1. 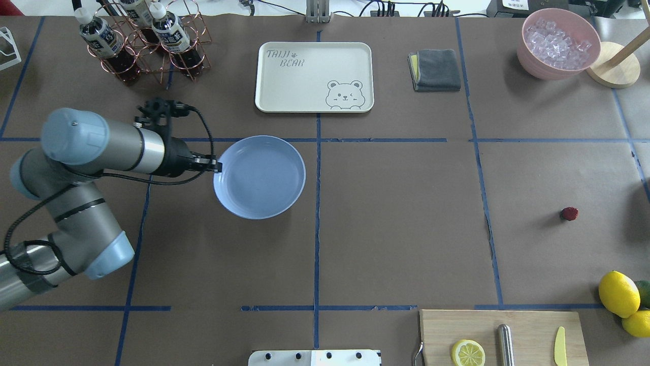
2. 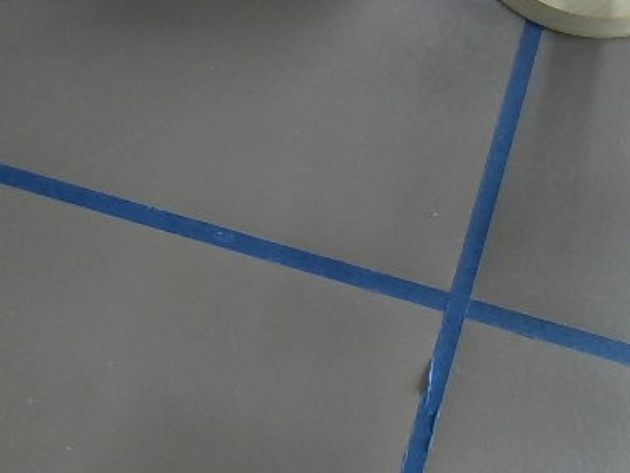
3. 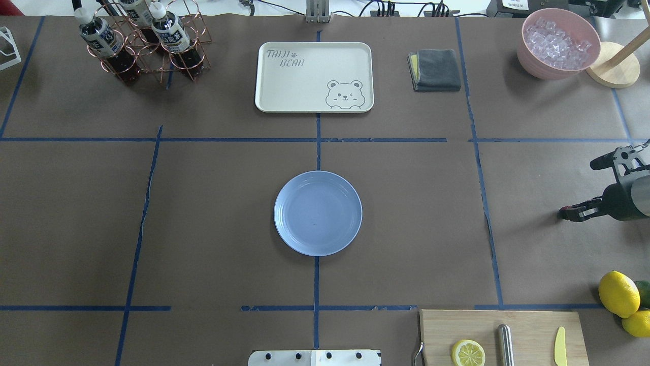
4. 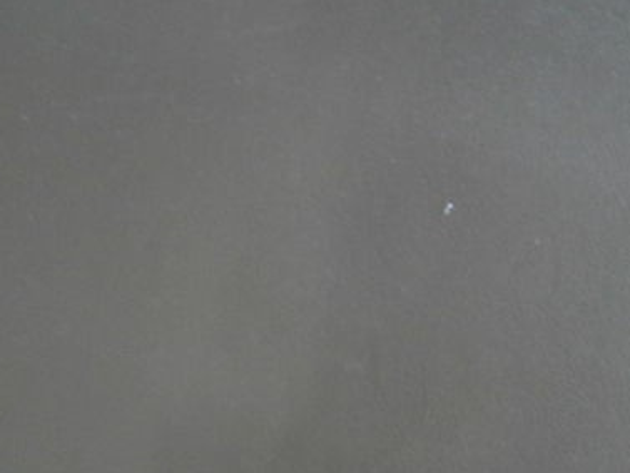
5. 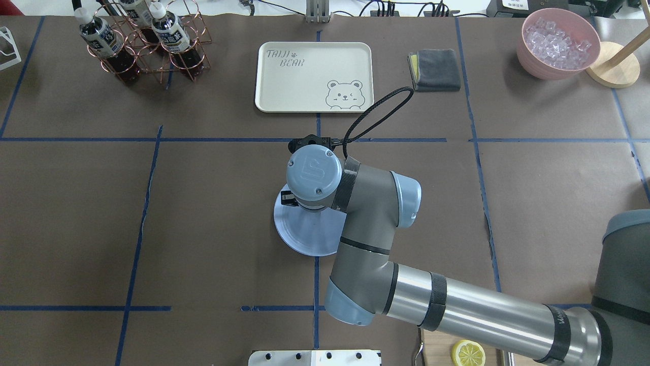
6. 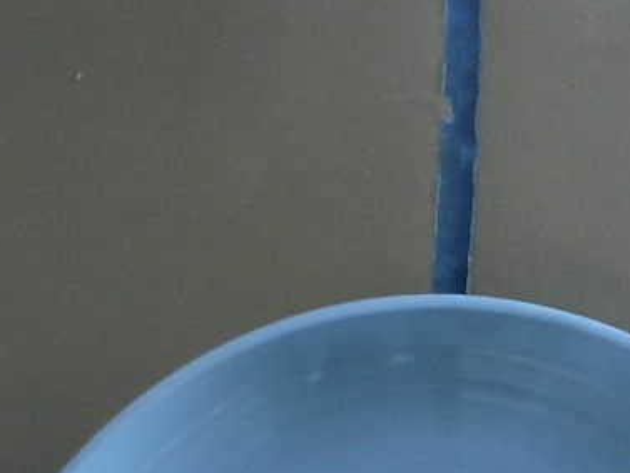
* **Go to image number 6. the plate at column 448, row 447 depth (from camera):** 7.0 inches
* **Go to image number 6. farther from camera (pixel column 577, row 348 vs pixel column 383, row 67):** Pixel column 383, row 67
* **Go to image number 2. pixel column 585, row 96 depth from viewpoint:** 15.8 inches
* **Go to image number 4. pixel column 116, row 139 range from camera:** 7.9 inches
